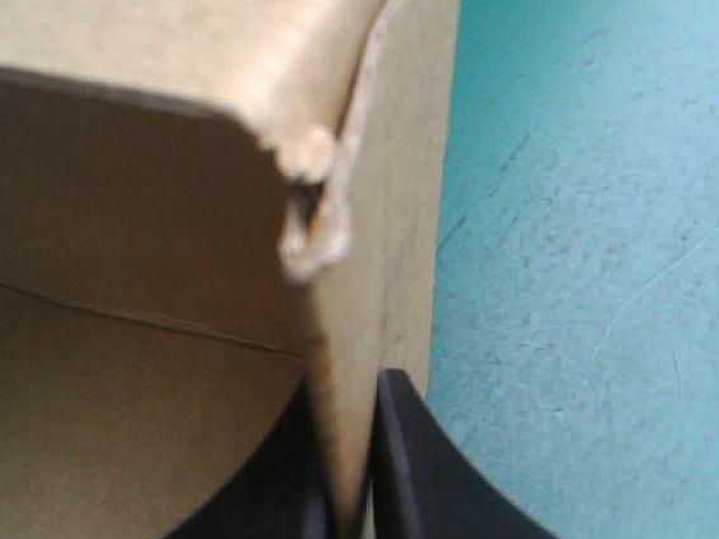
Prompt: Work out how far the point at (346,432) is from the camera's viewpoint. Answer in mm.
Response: 85mm

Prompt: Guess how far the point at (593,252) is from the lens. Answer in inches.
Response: 10.5in

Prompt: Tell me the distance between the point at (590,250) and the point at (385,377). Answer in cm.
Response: 18.0cm

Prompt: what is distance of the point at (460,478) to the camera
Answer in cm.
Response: 8.3cm

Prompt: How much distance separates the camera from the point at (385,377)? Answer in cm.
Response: 11.3cm

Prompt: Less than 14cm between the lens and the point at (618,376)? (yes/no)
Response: no

